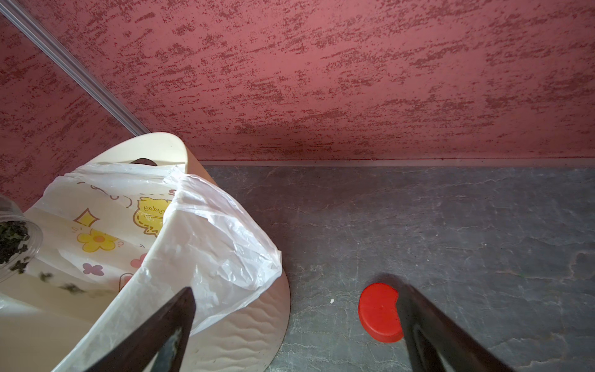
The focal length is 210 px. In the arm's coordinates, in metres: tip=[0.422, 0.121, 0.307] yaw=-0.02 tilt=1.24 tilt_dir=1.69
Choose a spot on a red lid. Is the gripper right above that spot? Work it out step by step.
Red lid: at (376, 309)
Spot straight below the gripper: (368, 363)
Gap right in the picture ≈ 0.028 m
Gap up in the picture ≈ 0.054 m
Picture right, in the arm's axes = (cos(yaw), sin(yaw)) = (cos(-0.02), sin(-0.02)) = (1.000, -0.020)
Picture up, in the arm's axes = (-sin(yaw), cos(yaw)) = (0.020, 1.000)
Move = gap right × picture right + gap up × picture up = 0.028 × (1.000, -0.020) + 0.054 × (0.020, 1.000) = (0.029, 0.053) m
Target = tip + move = (0.422, 0.121) + (0.029, 0.053) = (0.451, 0.174) m
Distance to move = √(0.029² + 0.053²) = 0.060 m
Lined up (within 0.02 m)? 0.060 ≥ 0.02, so no
